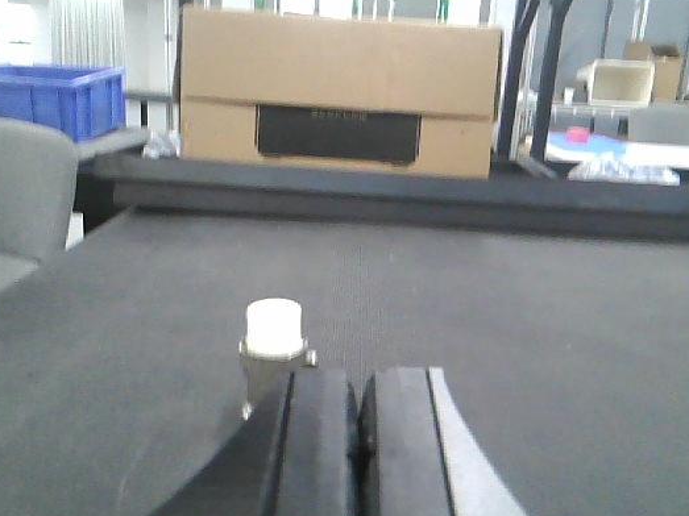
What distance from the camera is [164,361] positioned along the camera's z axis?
51.8 cm

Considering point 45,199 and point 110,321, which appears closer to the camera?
point 110,321

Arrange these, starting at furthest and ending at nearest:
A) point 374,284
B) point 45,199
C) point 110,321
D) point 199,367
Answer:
point 45,199
point 374,284
point 110,321
point 199,367

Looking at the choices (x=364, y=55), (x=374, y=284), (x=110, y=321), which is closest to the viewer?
(x=110, y=321)

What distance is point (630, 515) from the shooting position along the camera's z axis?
370 mm

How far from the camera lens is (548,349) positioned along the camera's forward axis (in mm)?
576

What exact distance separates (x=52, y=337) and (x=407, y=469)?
53.1cm

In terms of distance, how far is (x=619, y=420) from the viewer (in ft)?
1.530

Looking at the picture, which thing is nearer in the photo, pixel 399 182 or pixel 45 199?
pixel 399 182

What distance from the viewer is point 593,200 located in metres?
0.964

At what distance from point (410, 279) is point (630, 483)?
0.364 metres

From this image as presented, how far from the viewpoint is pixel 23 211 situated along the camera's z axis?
1159 millimetres

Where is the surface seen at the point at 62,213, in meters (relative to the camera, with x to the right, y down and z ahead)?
(-0.492, -0.078, 1.143)

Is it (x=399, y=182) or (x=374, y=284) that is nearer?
(x=374, y=284)

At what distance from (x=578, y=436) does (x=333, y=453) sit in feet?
1.324

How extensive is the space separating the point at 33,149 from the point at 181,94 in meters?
0.374

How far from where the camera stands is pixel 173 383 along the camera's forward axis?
0.486 meters

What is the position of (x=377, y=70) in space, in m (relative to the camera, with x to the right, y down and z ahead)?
(0.047, -0.268, 0.916)

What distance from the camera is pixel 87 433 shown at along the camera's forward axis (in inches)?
16.60

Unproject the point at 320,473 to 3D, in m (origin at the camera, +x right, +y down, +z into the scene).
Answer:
(-0.003, 0.027, 0.082)

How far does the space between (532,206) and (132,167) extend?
0.594 metres

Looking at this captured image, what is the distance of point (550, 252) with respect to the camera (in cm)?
86.9

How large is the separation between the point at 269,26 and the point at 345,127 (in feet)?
0.574
